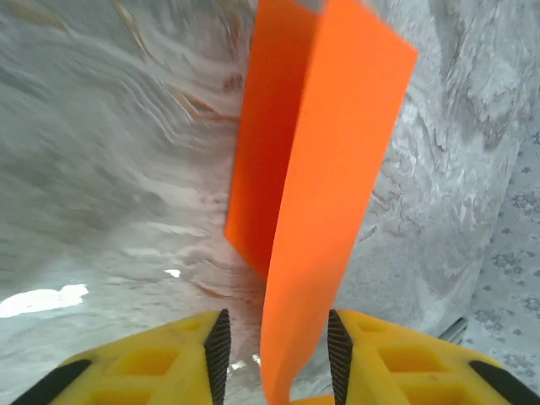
Depth estimate for point <453, 283>, please. Measure in cm. A rough figure will do. Tell me briefly.
About 48 centimeters from the camera.
Compared with point <56, 257>, is point <506, 100> farther from the camera? Answer yes or no.
yes
Depth comparison between point <62, 321> and point <499, 278>: which is farther? Answer in a sentence.
My answer is point <499, 278>.
camera to point <202, 191> distance pls
Measure in cm. A rough figure will do. Tell me briefly.
About 13 centimeters.
Point <258, 360> — depth in cm? A rough figure will do. Tell me briefly.
Close to 19 centimeters.
What's the 3D distance point <258, 360> to point <453, 283> in cm? A rough figure will do. Answer in a sentence.
My estimate is 40 centimeters.
